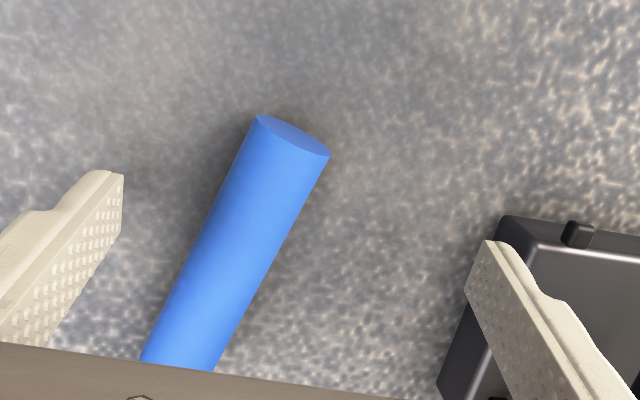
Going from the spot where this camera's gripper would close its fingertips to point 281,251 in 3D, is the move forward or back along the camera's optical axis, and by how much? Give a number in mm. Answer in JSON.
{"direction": "forward", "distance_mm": 27}

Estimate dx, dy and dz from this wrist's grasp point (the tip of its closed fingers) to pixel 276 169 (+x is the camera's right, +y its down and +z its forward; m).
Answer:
(-0.008, -0.020, -0.013)

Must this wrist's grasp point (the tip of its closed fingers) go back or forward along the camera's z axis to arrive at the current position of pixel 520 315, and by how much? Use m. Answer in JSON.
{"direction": "back", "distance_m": 0.029}

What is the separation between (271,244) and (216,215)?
0.02m

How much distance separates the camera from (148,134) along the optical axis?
0.546 ft

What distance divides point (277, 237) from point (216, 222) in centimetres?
1.9

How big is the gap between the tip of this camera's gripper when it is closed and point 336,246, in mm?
32

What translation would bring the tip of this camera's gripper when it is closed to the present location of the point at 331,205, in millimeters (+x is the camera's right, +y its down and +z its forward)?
(9, -9, 23)

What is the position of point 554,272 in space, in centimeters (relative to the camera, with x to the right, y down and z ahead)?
(8.2, 2.5, 18.4)

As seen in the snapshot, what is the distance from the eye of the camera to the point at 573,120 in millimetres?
189

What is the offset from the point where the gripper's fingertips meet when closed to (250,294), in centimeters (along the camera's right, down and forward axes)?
(-1.8, 2.0, 0.6)

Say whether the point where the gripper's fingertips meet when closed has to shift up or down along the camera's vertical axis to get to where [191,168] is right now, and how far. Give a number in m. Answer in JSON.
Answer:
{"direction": "up", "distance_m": 0.021}

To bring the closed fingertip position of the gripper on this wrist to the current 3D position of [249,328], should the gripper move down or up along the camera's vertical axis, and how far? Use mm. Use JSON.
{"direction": "down", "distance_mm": 39}

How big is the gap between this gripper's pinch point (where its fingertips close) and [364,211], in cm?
3.4

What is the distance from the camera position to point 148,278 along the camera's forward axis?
0.19 m

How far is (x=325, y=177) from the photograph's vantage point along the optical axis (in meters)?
0.18

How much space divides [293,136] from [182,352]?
79mm

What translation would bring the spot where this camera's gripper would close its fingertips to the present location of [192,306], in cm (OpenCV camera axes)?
(-3.5, 2.3, 0.2)

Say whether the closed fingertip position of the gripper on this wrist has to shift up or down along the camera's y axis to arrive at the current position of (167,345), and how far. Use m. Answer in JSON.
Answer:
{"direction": "down", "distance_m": 0.037}

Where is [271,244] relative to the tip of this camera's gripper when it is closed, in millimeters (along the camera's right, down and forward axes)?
(-10, 3, -2)
